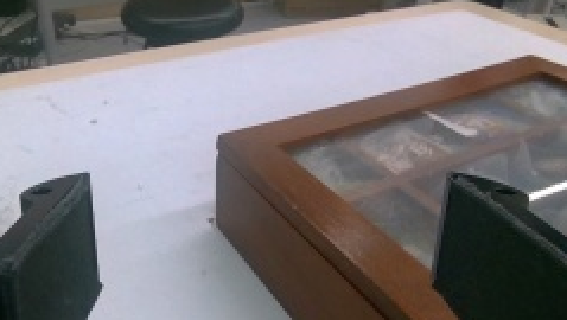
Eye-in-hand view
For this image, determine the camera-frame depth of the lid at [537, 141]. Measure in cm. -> 30.7 centimeters
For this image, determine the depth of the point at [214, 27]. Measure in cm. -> 127.7 centimeters
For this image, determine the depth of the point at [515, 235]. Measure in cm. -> 8.5 centimeters
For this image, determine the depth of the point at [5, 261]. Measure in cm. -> 6.6 centimeters
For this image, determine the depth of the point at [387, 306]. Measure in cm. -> 18.6 centimeters
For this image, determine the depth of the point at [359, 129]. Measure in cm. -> 31.6 centimeters
